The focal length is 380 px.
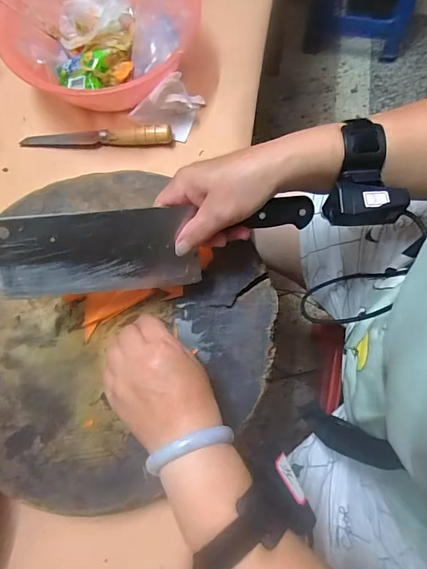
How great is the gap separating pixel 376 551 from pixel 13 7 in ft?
2.491

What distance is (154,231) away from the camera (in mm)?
351

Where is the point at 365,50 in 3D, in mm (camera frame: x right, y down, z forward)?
(585, -900, 1398)

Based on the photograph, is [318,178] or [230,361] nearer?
[318,178]

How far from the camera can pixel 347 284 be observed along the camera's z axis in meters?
0.513

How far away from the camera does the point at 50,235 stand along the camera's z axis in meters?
0.331

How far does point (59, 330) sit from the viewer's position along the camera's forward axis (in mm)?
420

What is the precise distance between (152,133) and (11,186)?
0.202 m

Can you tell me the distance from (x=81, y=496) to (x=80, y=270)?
0.712 feet

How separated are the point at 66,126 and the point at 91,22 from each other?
14.2 cm

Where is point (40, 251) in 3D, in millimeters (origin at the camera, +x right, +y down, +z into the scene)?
(-152, -30, 336)

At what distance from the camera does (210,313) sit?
0.416m

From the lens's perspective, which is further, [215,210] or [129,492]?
[129,492]

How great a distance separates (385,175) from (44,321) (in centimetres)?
37.7

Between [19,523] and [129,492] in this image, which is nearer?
[129,492]

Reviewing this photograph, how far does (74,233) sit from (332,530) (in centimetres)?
41.4

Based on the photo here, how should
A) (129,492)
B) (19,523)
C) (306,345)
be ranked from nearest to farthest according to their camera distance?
(129,492) < (19,523) < (306,345)

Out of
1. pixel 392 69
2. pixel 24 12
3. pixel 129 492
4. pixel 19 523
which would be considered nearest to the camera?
pixel 129 492

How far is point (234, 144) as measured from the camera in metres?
0.522

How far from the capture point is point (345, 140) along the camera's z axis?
1.055ft

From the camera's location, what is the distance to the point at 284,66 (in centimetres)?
140.9

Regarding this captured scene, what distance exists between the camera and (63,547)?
408 mm

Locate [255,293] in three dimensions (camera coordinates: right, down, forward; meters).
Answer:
(0.046, 0.009, 0.417)
